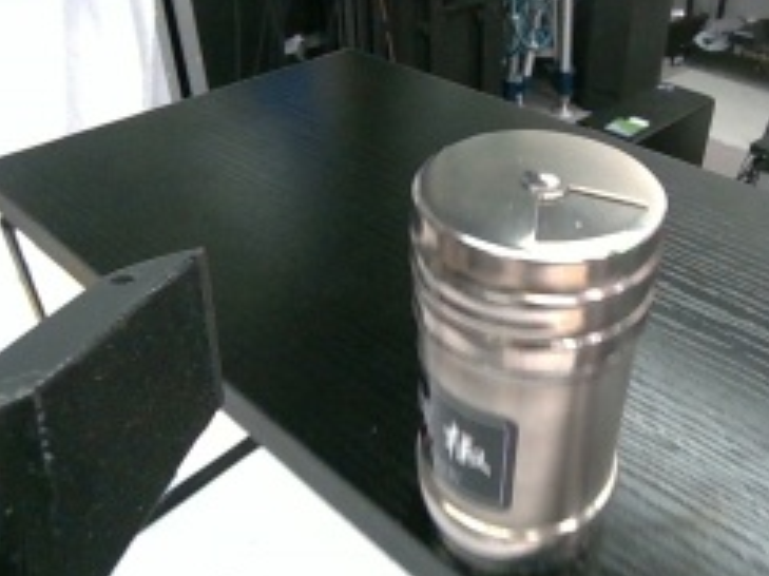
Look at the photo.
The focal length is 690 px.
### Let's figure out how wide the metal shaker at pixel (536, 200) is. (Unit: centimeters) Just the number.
3.6

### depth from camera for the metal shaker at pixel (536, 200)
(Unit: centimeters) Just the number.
10.8

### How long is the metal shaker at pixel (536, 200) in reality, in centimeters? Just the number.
8.5

